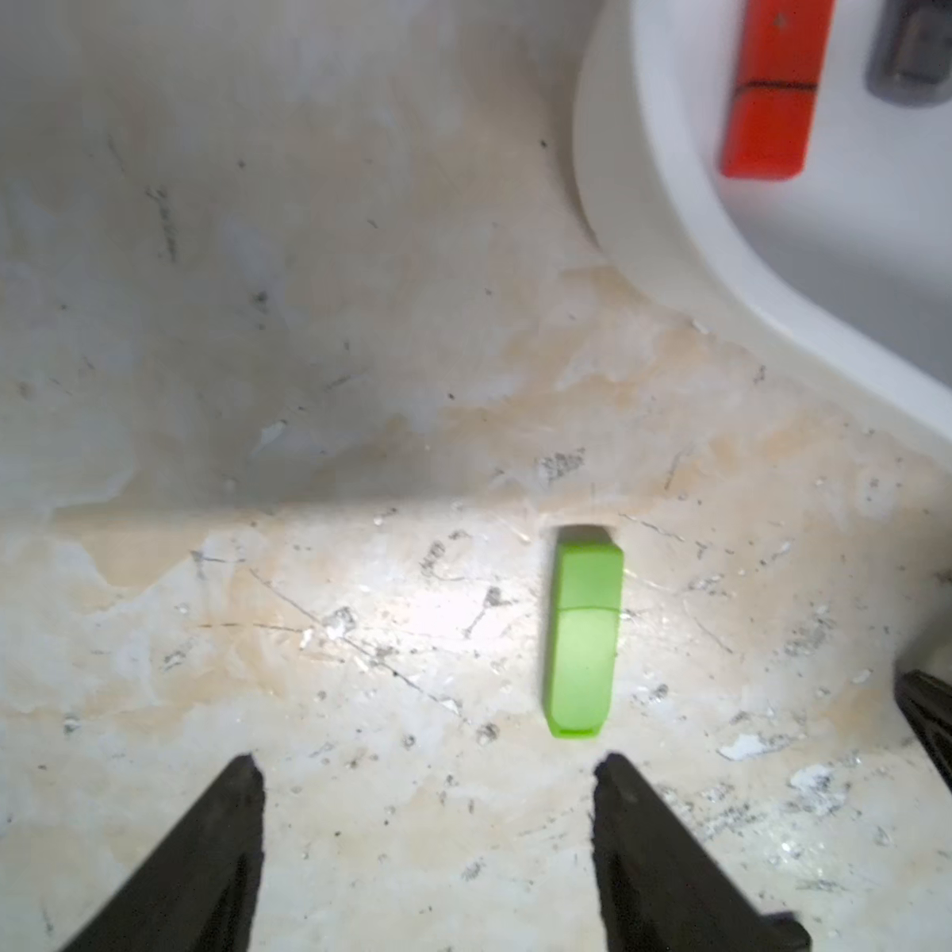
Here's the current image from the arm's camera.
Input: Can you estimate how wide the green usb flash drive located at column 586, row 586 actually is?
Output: 0.8 inches
